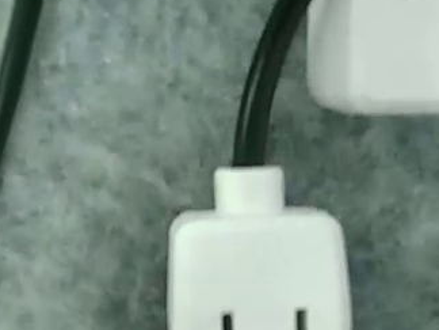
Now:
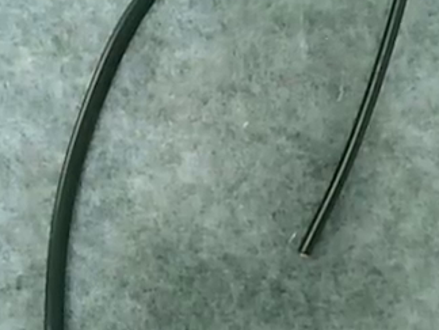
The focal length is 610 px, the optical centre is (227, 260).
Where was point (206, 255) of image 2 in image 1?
out of view
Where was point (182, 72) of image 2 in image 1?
out of view
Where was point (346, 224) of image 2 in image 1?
out of view
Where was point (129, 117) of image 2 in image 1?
out of view
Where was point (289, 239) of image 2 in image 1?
out of view
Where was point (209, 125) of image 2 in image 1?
out of view
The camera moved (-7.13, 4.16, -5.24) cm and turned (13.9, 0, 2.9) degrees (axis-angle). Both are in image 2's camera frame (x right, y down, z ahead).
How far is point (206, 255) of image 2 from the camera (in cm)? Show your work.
Match in image 1: out of view, so can't triangulate
Depth ≈ 15.2 cm
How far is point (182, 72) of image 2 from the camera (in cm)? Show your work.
Match in image 1: out of view, so can't triangulate
Depth ≈ 15.1 cm
